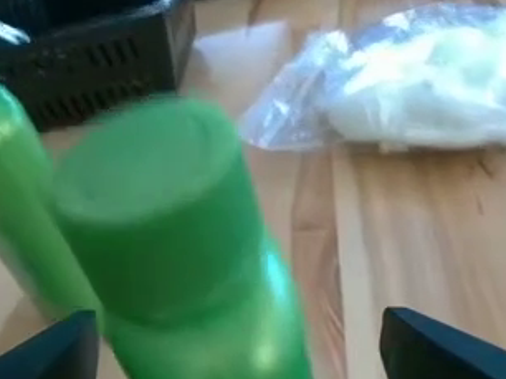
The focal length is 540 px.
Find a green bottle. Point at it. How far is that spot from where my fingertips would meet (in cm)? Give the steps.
Where the fingertips would meet: pixel (250, 325), depth ≈ 10.9 cm
Green bottle: pixel (152, 194), depth ≈ 5.3 cm
Ahead = object depth - fingertip depth = 5.3 - 10.9 = -5.6 cm
Right of the fingertips ≈ -1.5 cm
Down from the fingertips ≈ -2.2 cm
Straight-line distance = sqrt(ahead^2 + right^2 + down^2) = sqrt((-5.6)^2 + (-1.5)^2 + (-2.2)^2) = 6.2 cm
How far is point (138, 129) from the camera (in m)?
0.061
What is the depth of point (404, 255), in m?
0.163
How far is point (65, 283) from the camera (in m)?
0.155
